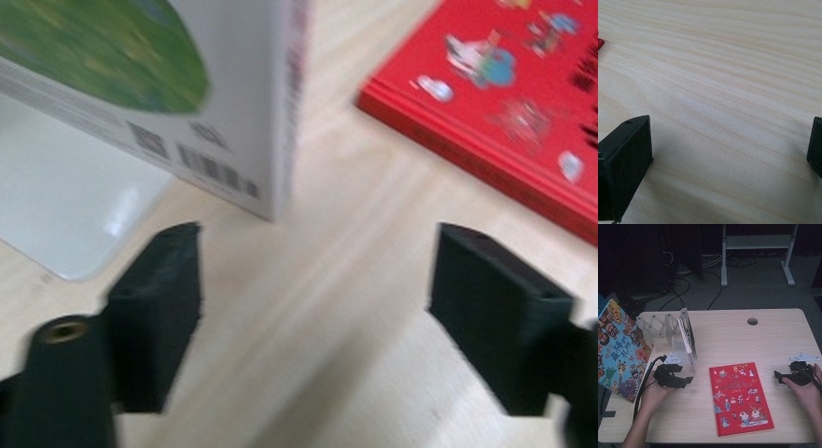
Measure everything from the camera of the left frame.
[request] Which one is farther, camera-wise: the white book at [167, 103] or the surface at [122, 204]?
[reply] The surface at [122, 204].
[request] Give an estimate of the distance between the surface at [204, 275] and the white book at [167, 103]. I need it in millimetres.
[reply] 58 millimetres.
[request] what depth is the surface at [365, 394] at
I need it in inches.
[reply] 5.0 inches.
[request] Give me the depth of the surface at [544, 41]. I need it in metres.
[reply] 0.188 metres.
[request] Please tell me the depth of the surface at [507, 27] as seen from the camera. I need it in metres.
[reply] 0.191 metres.
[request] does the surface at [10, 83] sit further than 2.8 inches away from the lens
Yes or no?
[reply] Yes.
